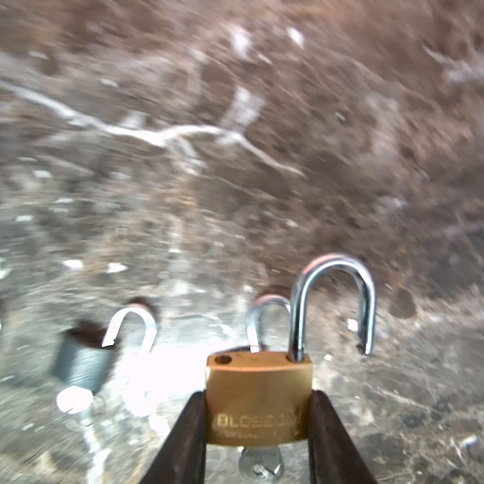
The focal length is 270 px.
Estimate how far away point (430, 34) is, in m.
0.14
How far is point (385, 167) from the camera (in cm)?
15.3
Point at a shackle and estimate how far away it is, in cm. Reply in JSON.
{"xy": [326, 263], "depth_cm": 8.5}
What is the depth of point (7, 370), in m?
0.18
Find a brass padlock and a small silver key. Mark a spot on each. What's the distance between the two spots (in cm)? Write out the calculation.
Brass padlock: at (259, 385), depth ≈ 8.4 cm
Small silver key: at (261, 466), depth ≈ 9.2 cm
Difference across the image ≈ 2.9 cm
Depth difference = 9.2 - 8.4 = 0.8 cm
Total distance = √(difference across the image² + depth difference²) = √(2.9² + 0.8²) = 3.0 cm
